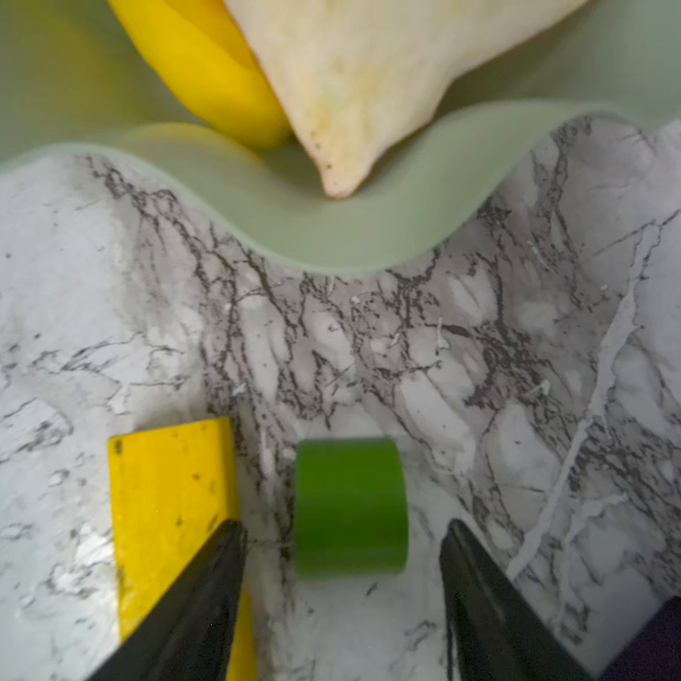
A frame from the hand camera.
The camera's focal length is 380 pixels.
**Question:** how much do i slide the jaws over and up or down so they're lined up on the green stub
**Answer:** 0.0 cm to the right and 0.8 cm up to line up with the green stub.

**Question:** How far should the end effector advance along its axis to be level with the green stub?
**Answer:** 1.4 cm.

